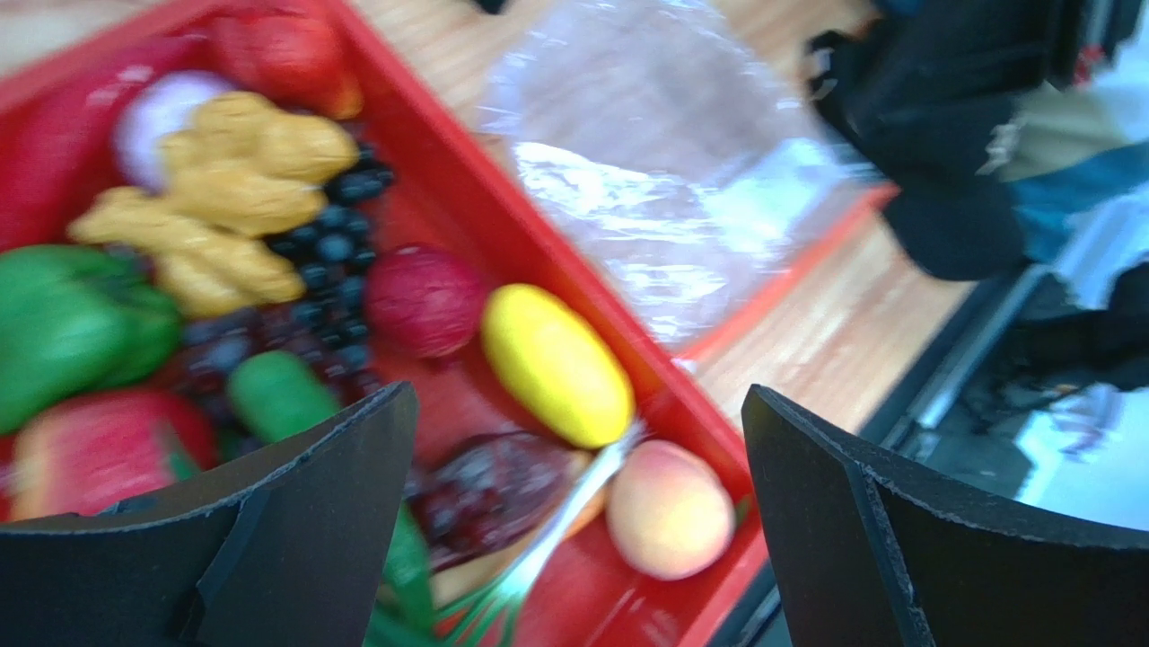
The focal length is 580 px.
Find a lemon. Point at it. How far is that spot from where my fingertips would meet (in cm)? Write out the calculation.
Where the fingertips would meet: at (579, 403), depth ≈ 14.9 cm
Lemon: at (552, 360), depth ≈ 33.1 cm
Ahead = object depth - fingertip depth = 33.1 - 14.9 = 18.2 cm
Right of the fingertips ≈ -1.6 cm
Down from the fingertips ≈ -0.1 cm
Total distance = √(ahead² + right² + down²) = √(18.2² + (-1.6)² + (-0.1)²) = 18.3 cm
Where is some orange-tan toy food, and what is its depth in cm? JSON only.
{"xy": [253, 158], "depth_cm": 28.5}
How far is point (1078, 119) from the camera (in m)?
0.505
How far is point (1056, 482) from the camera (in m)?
0.529
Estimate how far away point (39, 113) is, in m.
0.268
